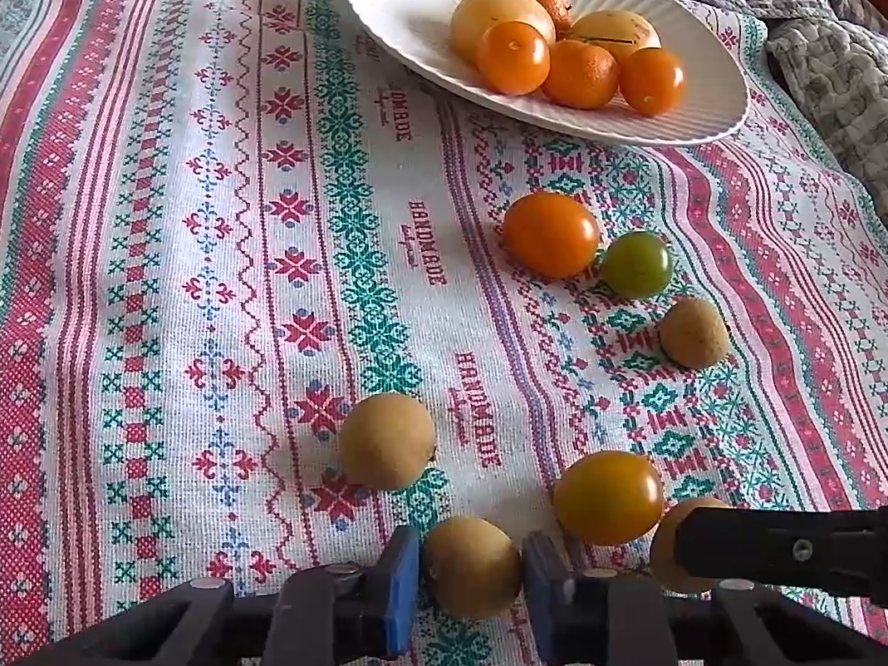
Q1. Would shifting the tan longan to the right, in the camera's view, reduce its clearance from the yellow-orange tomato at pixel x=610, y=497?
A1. yes

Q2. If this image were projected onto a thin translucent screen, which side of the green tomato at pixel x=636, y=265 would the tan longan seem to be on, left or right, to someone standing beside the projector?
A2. left

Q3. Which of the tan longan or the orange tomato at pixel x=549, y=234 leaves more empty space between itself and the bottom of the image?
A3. the orange tomato

